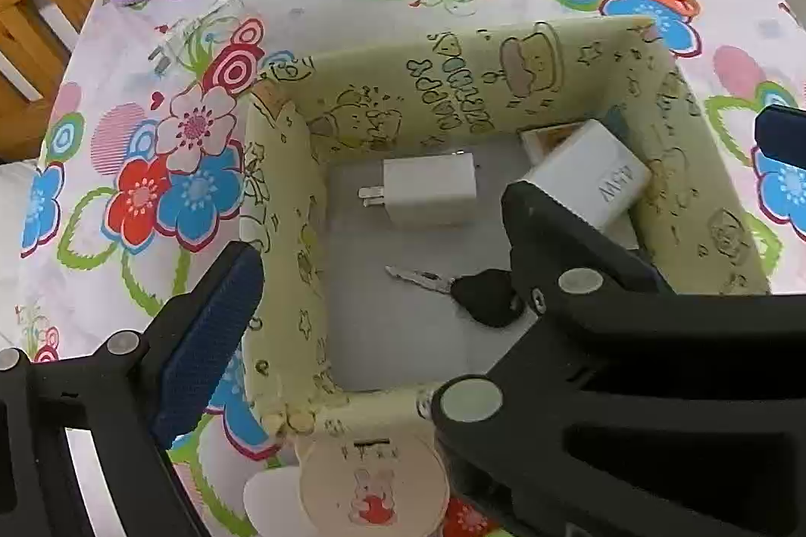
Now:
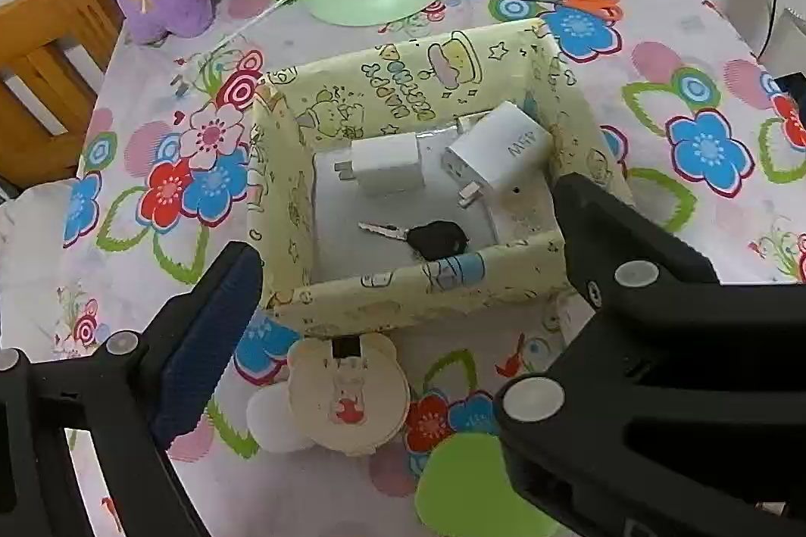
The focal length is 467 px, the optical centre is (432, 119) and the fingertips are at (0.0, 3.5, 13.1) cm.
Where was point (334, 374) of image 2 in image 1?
[357, 466]
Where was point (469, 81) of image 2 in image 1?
[545, 88]
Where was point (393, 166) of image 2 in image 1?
[440, 200]
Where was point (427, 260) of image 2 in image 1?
[478, 321]
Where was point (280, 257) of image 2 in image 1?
[287, 336]
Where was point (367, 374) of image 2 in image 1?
[397, 465]
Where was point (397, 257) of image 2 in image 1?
[440, 320]
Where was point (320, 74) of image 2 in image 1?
[347, 69]
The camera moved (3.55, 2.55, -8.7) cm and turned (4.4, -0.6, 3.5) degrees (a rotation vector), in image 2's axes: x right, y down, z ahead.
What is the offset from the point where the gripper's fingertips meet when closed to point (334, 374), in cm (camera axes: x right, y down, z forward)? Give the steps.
Match in image 1: (357, 466)
Lens distortion: too large to triangulate
Depth by eye ≈ 25.0 cm
Right of the camera ≈ -5.9 cm
Down from the camera ≈ 15.6 cm
Offset = (right, down, depth) - fingertips = (-5.9, 15.6, 25.0) - (0.0, 3.5, 13.1) = (-5.9, 12.1, 11.9) cm
Between the fingers? no
